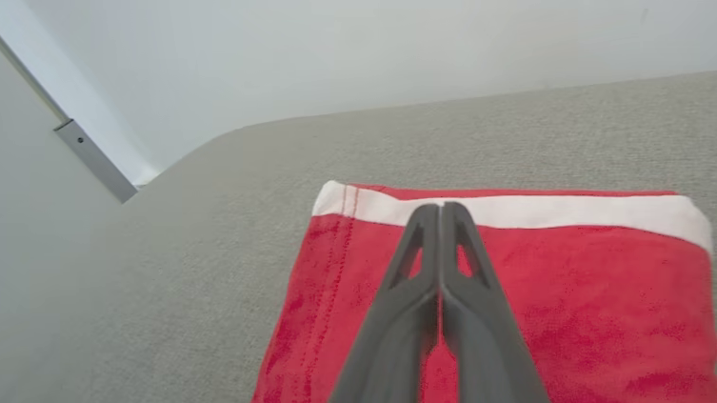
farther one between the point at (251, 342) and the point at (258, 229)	The point at (258, 229)
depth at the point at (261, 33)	759 mm
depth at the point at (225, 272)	358 mm
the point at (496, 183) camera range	288 mm
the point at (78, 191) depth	1236 mm
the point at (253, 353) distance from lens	272 mm
